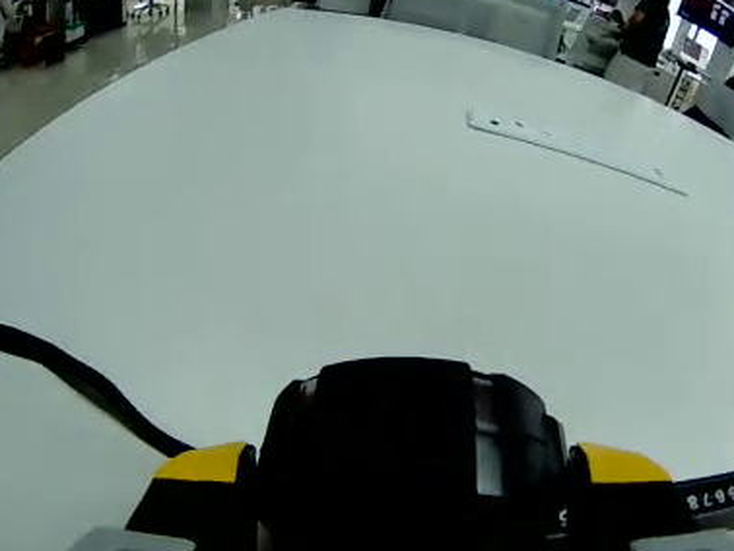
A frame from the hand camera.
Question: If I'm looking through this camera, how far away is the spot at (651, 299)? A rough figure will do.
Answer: 0.24 m

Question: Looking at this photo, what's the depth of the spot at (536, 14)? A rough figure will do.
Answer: 0.88 m

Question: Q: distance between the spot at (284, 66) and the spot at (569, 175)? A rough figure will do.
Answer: 0.37 m

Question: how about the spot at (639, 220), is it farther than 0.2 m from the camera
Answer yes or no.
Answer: Yes

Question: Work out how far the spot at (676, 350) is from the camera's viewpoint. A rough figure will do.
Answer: 0.20 m

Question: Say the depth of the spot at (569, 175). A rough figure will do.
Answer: 0.35 m

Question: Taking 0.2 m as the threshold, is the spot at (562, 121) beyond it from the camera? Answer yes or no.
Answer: Yes

